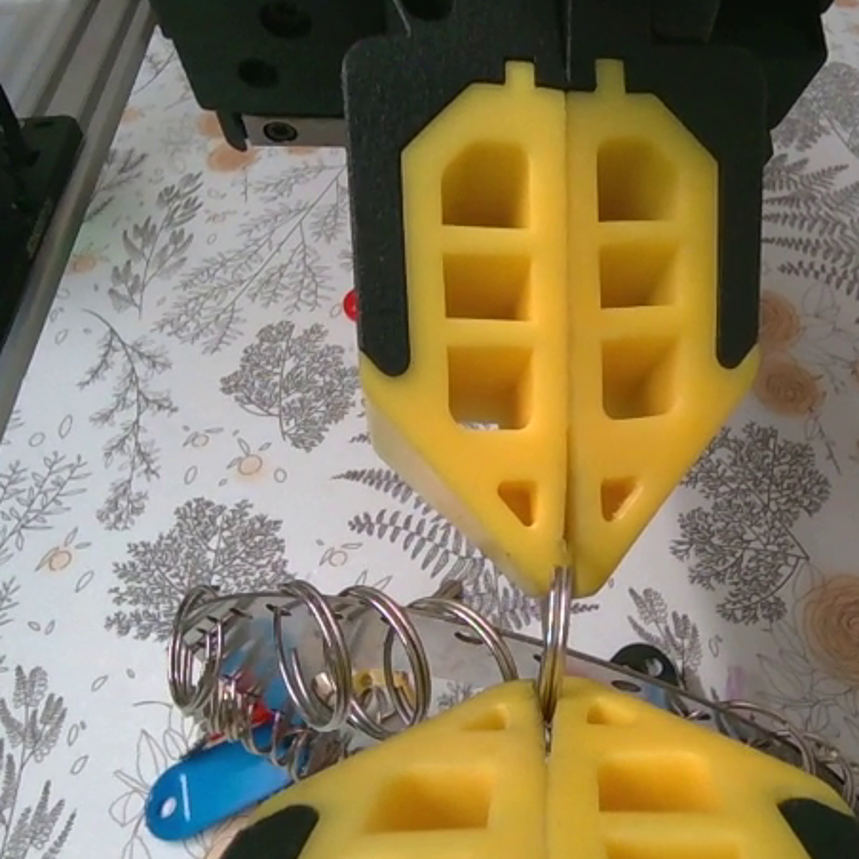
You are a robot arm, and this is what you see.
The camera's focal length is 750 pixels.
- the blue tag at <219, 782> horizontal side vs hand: left
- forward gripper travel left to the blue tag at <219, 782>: 0.08 meters
